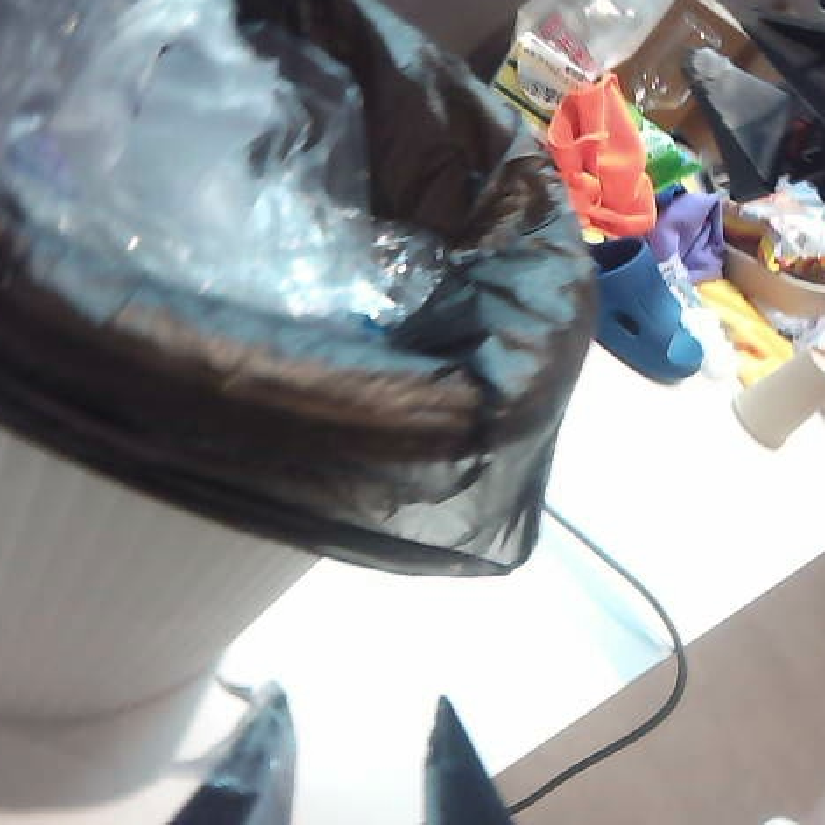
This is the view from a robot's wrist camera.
Along the approach vector, what's the offset from the TCP to the black garbage bag seen at column 393, row 452 in centimeters?
9.6 cm

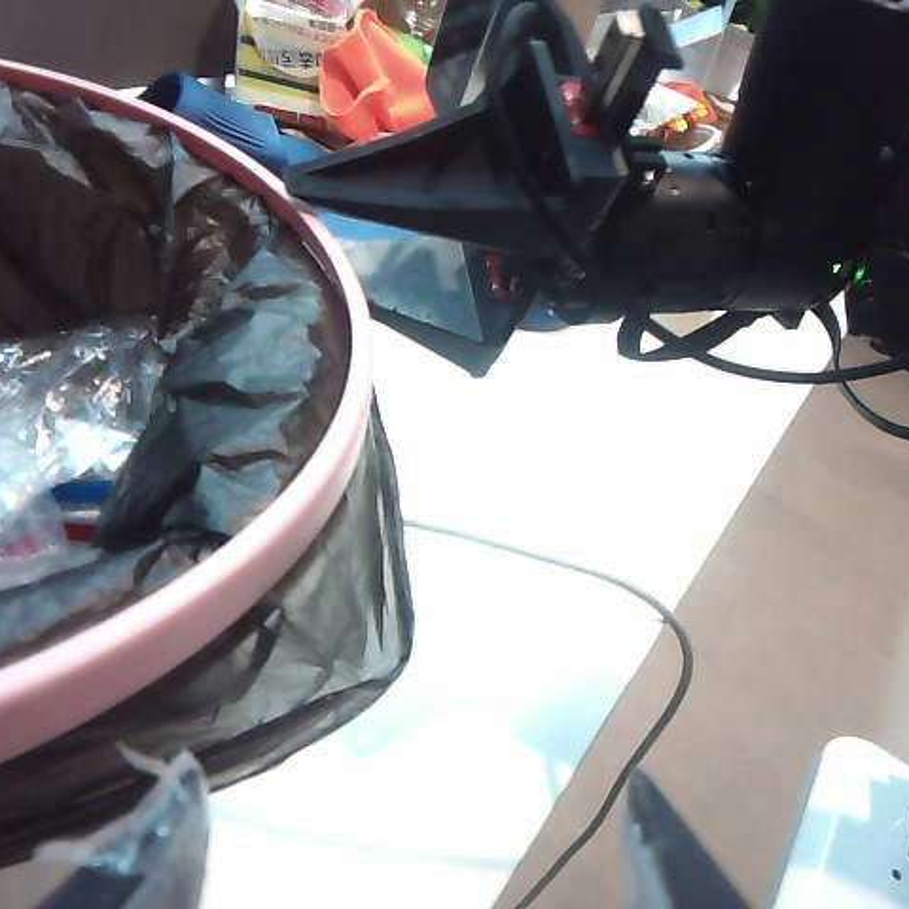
Along the approach vector, what's the offset from the TCP to the black garbage bag seen at column 35, row 213 in centimeters?
18.0 cm

